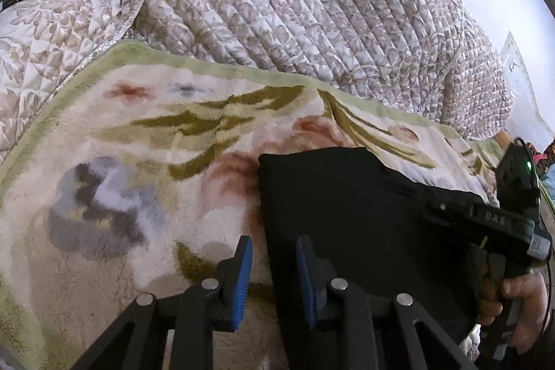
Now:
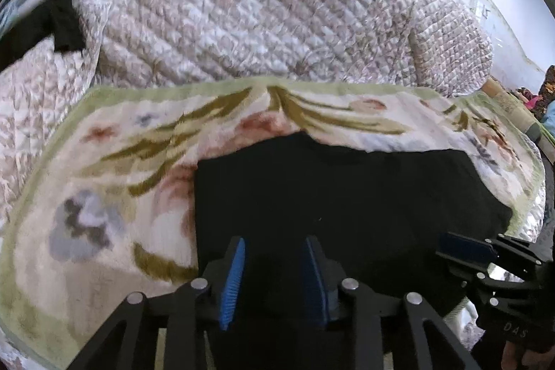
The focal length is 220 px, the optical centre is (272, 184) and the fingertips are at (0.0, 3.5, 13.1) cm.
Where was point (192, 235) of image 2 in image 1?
[257, 242]
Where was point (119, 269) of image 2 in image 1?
[159, 277]
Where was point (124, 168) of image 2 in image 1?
[162, 141]
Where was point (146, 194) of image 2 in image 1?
[191, 179]
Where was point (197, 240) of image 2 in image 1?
[267, 249]
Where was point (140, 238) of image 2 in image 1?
[184, 237]
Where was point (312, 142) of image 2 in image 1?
[379, 162]
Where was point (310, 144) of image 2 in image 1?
[377, 163]
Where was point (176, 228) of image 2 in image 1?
[235, 230]
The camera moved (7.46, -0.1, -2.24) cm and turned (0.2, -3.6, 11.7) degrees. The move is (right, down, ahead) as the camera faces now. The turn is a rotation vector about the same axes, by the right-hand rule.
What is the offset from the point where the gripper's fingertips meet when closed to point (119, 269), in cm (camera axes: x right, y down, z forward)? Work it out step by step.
Same point in image 1: (159, 277)
Lens distortion: too large to triangulate
Depth by eye ≈ 13.5 cm
Right of the camera ≈ -12.3 cm
Down from the camera ≈ 6.8 cm
From the fingertips = (right, down, depth) − fingertips = (-12.3, 6.8, 13.5) − (0.0, 3.5, 13.1) = (-12.3, 3.3, 0.4) cm
Would the fingertips close on that exact spot? no
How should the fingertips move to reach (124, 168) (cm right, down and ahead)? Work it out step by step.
Same point in image 1: (162, 141)
Lens distortion: too large to triangulate
Depth by eye ≈ 21.1 cm
Right of the camera ≈ -17.2 cm
Down from the camera ≈ -1.8 cm
From the fingertips = (right, down, depth) − fingertips = (-17.2, -1.8, 21.1) − (0.0, 3.5, 13.1) = (-17.2, -5.3, 8.0) cm
Would the fingertips close on that exact spot? no
